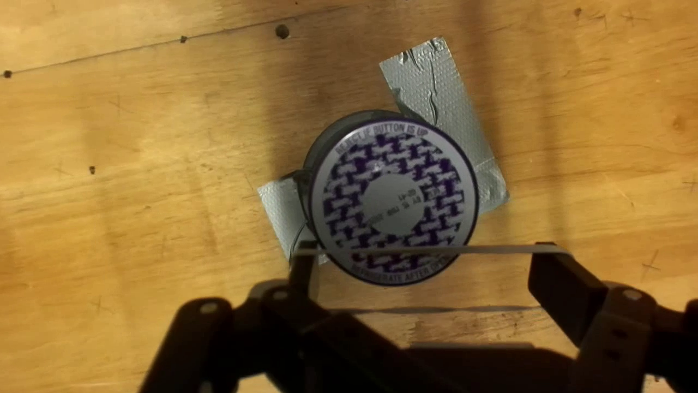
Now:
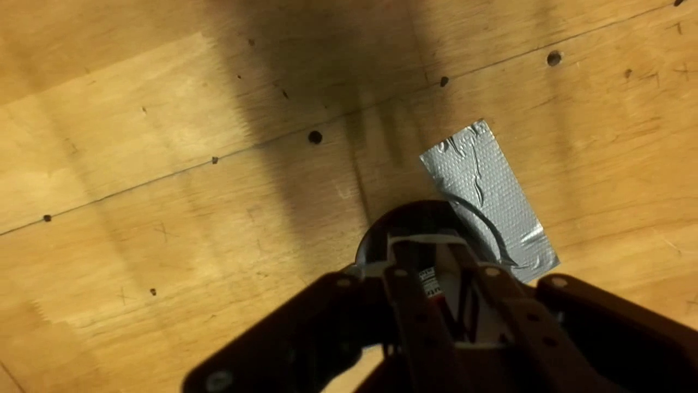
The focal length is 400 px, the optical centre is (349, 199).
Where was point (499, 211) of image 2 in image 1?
[452, 132]
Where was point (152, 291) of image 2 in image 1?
[91, 169]
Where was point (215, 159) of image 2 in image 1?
[183, 38]
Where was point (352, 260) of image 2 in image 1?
[301, 164]
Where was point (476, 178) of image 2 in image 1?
[432, 94]
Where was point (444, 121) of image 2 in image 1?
[406, 33]
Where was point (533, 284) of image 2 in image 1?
[483, 220]
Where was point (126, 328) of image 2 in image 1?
[54, 209]
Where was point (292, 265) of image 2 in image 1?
[239, 161]
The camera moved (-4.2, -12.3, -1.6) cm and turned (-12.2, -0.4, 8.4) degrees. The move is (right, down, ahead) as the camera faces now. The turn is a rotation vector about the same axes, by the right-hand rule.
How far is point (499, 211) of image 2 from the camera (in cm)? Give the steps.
Same point in image 1: (452, 132)
Lens distortion: small
Without the rotation = (452, 132) rotated by (12.2, 0.4, -8.4) degrees = (444, 24)
Disparity in y = 24 - 211 = -187 px
Pixels from centre = 24 - 199 = -175 px
Depth = (focal length * move down - pixels from centre * move ahead) / disparity = (400 * (-12.3) - (-175) * (-1.6)) / (-187) = (-4920 - 280) / (-187) = -5200 / (-187) = 27.8 cm
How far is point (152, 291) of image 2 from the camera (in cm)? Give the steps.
Same point in image 1: (91, 169)
Lens distortion: small
Without the rotation = (91, 169) rotated by (12.2, 0.4, -8.4) degrees = (80, 121)
Disparity in y = 121 - 291 = -170 px
Pixels from centre = 121 - 199 = -78 px
Depth = (focal length * move down - pixels from centre * move ahead) / disparity = (400 * (-12.3) - (-78) * (-1.6)) / (-170) = (-4920 - 124.8) / (-170) = -5044.8 / (-170) = 29.7 cm
